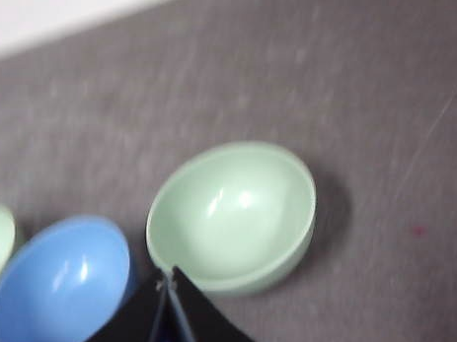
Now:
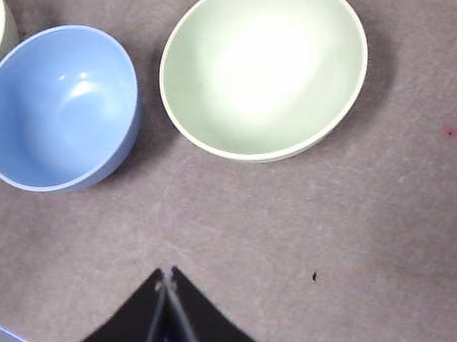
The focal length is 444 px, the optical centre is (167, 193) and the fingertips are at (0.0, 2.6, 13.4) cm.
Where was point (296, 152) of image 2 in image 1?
[280, 270]
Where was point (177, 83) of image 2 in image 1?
[162, 240]
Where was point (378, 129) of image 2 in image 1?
[354, 244]
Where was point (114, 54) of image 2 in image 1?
[110, 238]
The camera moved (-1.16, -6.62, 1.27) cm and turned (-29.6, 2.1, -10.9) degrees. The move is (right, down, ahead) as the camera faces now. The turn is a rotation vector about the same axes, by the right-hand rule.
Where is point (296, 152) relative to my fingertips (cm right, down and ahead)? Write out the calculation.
Same point in image 1: (280, 270)
Lens distortion: small
With the camera's turn undone = (280, 270) rotated by (29.6, -2.1, 10.9) degrees = (272, 55)
Shift in y = 55 - 152 = -97 px
Pixels from centre = 55 - 193 = -138 px
Depth = (focal length · move down - pixels from centre · move ahead) / shift = (444 · (-6.62) - (-138) · 1.27) / (-97) = (-2939.28 - (-175.26)) / (-97) = -2764.02 / (-97) = 28.5 cm
Right of the camera = (x - centre x) · depth / focal length = (296 - 167) · 28.5 / 444 = 8.3 cm
Down from the camera = (y - centre y) · depth / focal length = (152 - 193) · 28.5 / 444 = -2.6 cm
From the fingertips = (right, down, depth) - fingertips = (8.3, -2.6, 28.5) - (0.0, 2.6, 13.4) = (8.3, -5.2, 15.1) cm
Between the fingers? no
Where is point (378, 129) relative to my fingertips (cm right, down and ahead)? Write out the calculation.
Same point in image 1: (354, 244)
Lens distortion: small
With the camera's turn undone = (354, 244) rotated by (29.6, -2.1, 10.9) degrees = (354, 43)
Shift in y = 43 - 129 = -86 px
Pixels from centre = 43 - 193 = -150 px
Depth = (focal length · move down - pixels from centre · move ahead) / shift = (444 · (-6.62) - (-150) · 1.27) / (-86) = (-2939.28 - (-190.5)) / (-86) = -2748.78 / (-86) = 32.0 cm
Right of the camera = (x - centre x) · depth / focal length = (378 - 167) · 32.0 / 444 = 15.2 cm
Down from the camera = (y - centre y) · depth / focal length = (129 - 193) · 32.0 / 444 = -4.6 cm
From the fingertips = (right, down, depth) - fingertips = (15.2, -4.6, 32.0) - (0.0, 2.6, 13.4) = (15.2, -7.2, 18.6) cm
Between the fingers? no
